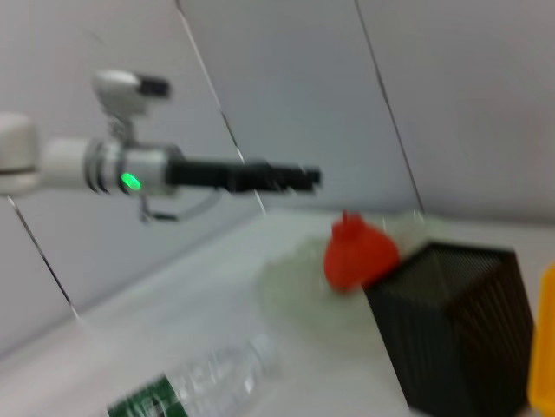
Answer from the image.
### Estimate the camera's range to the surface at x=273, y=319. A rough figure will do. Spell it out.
Twenty-three inches

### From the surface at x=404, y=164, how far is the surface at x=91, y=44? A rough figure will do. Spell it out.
Twenty-two inches

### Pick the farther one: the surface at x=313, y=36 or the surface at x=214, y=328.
The surface at x=313, y=36

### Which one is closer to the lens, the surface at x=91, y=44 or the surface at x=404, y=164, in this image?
The surface at x=404, y=164

